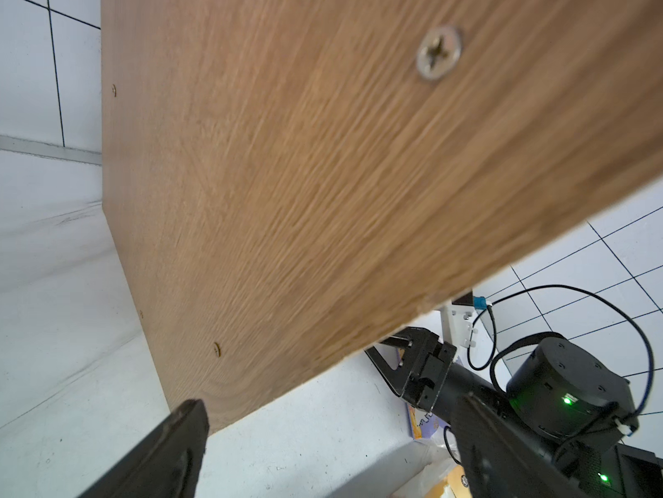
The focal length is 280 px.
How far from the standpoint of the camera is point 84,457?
20.6 centimetres

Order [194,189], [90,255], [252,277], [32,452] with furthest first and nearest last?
[90,255] > [32,452] > [194,189] > [252,277]

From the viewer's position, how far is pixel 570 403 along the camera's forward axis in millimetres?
206

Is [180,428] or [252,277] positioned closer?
[180,428]

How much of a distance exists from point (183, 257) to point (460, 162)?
0.514 ft

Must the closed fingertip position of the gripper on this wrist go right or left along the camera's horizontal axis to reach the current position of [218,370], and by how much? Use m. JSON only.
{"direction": "left", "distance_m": 0.059}

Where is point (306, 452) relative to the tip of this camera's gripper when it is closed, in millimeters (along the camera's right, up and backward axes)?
(-22, -158, -208)

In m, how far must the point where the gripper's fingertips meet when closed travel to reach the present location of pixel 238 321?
0.053

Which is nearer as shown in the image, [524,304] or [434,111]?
[434,111]

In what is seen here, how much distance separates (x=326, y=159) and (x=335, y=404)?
0.347 metres

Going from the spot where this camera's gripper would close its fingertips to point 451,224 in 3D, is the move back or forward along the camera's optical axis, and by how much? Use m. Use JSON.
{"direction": "back", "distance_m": 0.038}

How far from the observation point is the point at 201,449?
93 mm

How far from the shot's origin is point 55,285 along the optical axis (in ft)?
0.814

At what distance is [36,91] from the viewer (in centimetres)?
27.6

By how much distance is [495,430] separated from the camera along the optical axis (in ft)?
0.241

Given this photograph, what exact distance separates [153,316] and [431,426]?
1.184 feet

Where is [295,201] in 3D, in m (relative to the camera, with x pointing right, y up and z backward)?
(-0.011, 0.014, -0.087)

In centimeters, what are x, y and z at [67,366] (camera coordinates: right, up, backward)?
(-22.8, -9.5, -22.6)

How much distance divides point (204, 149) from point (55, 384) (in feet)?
0.805

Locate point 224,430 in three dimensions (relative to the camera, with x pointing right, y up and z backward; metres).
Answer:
(-0.105, -0.166, -0.267)

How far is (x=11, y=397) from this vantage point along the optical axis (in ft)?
0.652

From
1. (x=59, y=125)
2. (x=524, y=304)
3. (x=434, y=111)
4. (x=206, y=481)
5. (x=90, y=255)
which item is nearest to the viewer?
(x=434, y=111)

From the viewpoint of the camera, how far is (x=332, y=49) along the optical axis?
66 mm

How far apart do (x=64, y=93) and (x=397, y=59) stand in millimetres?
406

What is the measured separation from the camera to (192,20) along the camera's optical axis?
109 millimetres

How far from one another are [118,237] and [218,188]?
0.749 feet
